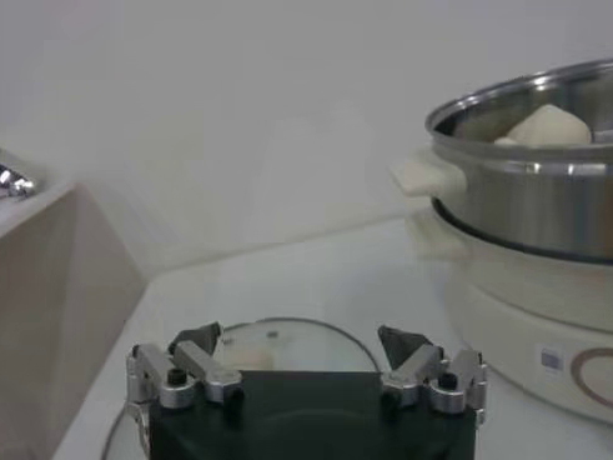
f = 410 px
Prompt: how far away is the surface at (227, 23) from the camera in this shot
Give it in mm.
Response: It's 588 mm away.

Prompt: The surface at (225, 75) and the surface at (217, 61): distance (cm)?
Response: They're about 2.2 cm apart.

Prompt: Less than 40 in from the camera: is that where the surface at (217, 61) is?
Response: Yes

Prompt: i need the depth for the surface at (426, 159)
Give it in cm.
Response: 35.2 cm from the camera.

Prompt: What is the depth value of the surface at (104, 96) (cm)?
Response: Looks like 62.3 cm.

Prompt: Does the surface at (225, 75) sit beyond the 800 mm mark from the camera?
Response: No

